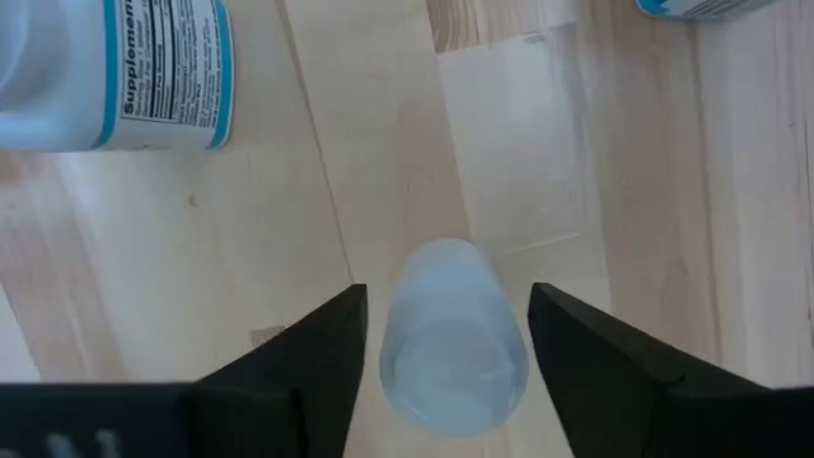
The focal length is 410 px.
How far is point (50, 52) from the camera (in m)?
0.070
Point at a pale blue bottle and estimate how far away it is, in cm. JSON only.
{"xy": [453, 333], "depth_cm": 8.7}
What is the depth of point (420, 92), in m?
0.133
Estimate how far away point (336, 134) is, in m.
0.137
